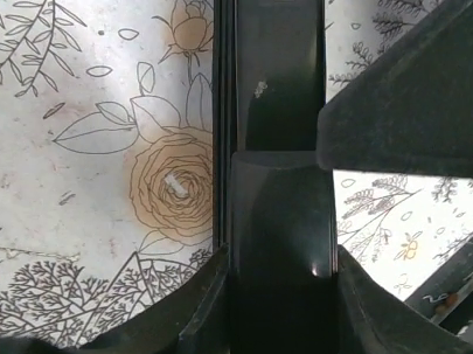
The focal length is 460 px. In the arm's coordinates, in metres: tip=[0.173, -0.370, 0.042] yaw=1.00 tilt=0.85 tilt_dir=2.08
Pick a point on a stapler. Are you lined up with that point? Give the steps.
Stapler: pixel (273, 145)
Spot straight below the gripper: (244, 234)
Error right in the picture ≈ -0.013 m, after correcting for the viewing angle (in raw pixels, the point is right of the landing spot)
Error up in the picture ≈ 0.037 m
Picture right, in the arm's axes = (cos(yaw), sin(yaw)) = (cos(1.00), sin(1.00)) = (0.540, 0.841)
Picture up, in the arm's axes = (-sin(yaw), cos(yaw)) = (-0.841, 0.540)
Move = error right · picture right + error up · picture up = -0.013 · (0.540, 0.841) + 0.037 · (-0.841, 0.540) = (-0.038, 0.009) m
New position = tip + move = (0.173, -0.370) + (-0.038, 0.009) = (0.135, -0.361) m
Length of the move = √((-0.038)² + 0.009²) = 0.039 m
Lined up (within 0.02 m)? 0.039 ≥ 0.02, so no
